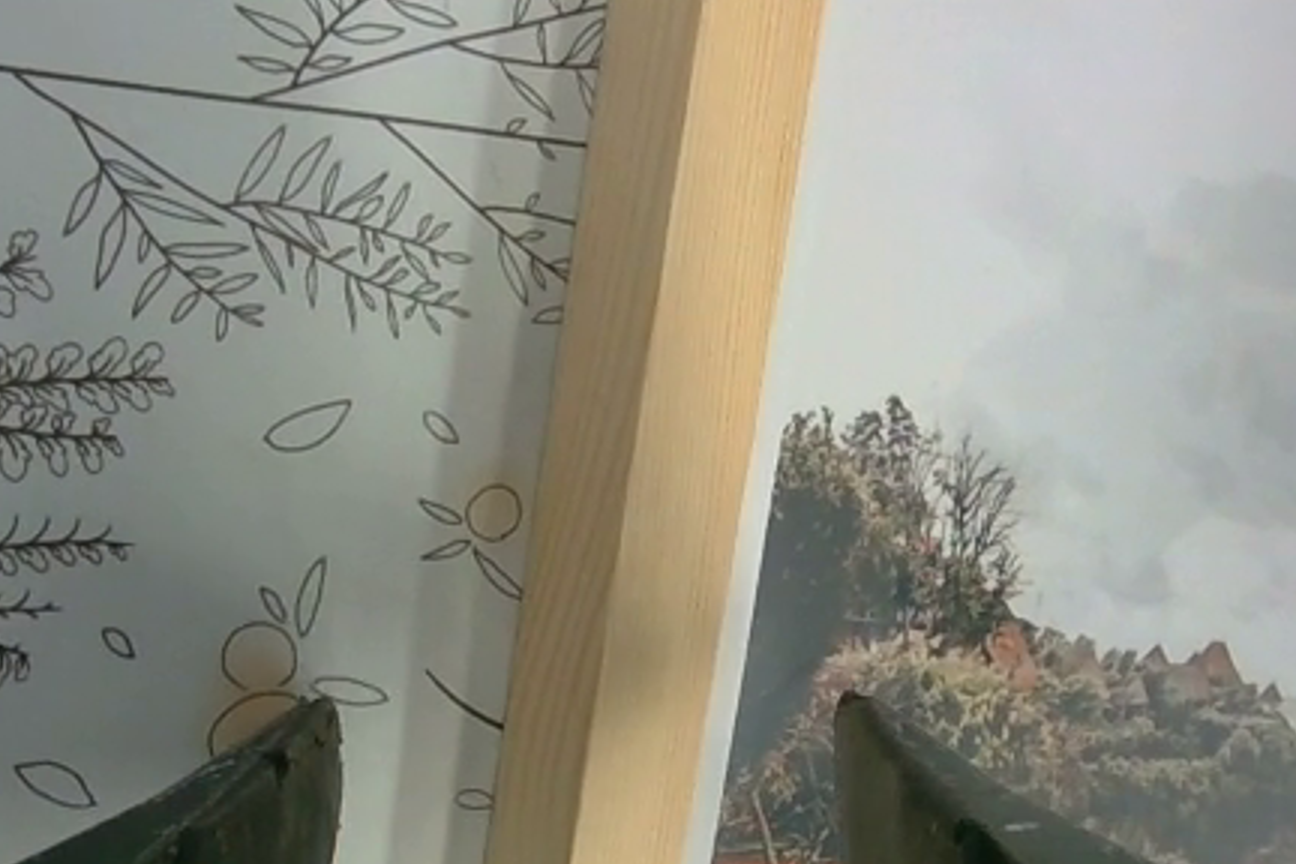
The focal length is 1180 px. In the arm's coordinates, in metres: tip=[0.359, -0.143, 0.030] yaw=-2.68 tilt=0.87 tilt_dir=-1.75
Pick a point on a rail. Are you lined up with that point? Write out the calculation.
Rail: pixel (655, 460)
Where the gripper would land if lowered vertically: (497, 698)
Offset right in the picture ≈ 0.017 m
Offset up in the picture ≈ 0.034 m
Picture right, in the arm's axes = (cos(yaw), sin(yaw)) = (cos(-2.68), sin(-2.68)) = (-0.895, -0.445)
Picture up, in the arm's axes = (-sin(yaw), cos(yaw)) = (0.445, -0.895)
Move = offset right * picture right + offset up * picture up = 0.017 * (-0.895, -0.445) + 0.034 * (0.445, -0.895) = (0.000, -0.038) m
Goal = tip + move = (0.359, -0.143) + (0.000, -0.038) = (0.359, -0.181) m
Distance to move = sqrt(0.000^2 + (-0.038)^2) = 0.038 m
Lined up (within 0.02 m)? 0.038 >= 0.02, so no
